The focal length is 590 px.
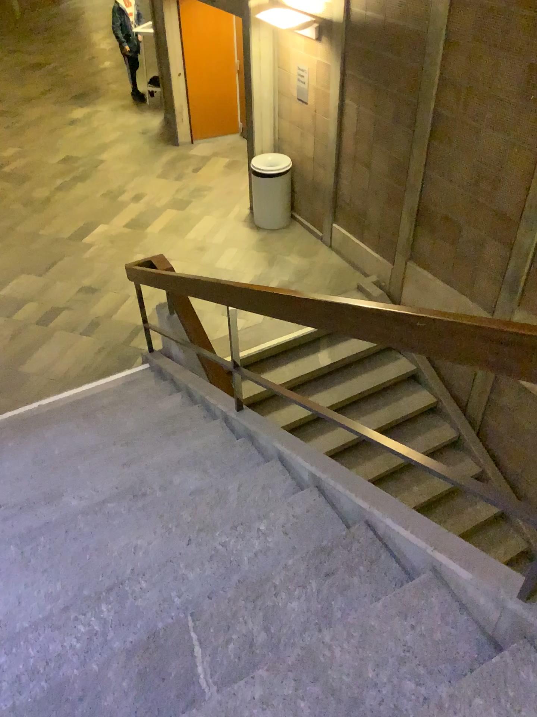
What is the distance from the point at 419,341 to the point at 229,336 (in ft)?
4.86

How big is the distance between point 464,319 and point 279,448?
4.80 ft

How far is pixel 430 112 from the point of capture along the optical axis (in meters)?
4.55

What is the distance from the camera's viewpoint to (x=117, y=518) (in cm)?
266

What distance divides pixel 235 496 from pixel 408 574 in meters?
0.91

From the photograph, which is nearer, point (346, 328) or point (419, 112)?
point (346, 328)

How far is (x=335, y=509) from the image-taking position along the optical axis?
225 centimetres

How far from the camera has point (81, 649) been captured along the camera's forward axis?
6.32ft

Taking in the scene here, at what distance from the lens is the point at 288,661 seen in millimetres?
1642

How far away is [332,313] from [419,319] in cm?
41

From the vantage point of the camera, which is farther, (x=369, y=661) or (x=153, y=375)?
(x=153, y=375)

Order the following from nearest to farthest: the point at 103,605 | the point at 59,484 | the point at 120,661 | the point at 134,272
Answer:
the point at 120,661 < the point at 103,605 < the point at 59,484 < the point at 134,272

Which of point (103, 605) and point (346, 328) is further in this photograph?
point (103, 605)

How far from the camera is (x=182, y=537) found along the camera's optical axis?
7.87 feet

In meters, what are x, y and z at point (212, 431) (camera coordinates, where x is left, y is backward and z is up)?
(0.31, -3.31, -0.45)

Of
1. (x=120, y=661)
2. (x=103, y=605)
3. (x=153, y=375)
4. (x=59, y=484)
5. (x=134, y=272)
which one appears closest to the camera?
(x=120, y=661)

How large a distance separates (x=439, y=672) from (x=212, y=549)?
960 mm

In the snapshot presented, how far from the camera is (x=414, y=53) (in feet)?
14.8

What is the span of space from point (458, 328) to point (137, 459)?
2237 millimetres

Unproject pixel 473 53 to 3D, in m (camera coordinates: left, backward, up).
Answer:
(-1.40, -4.05, 2.03)

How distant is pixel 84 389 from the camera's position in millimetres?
4715

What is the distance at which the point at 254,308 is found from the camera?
240 centimetres

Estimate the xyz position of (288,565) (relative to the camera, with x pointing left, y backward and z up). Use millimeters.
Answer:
(-73, -2082, -753)
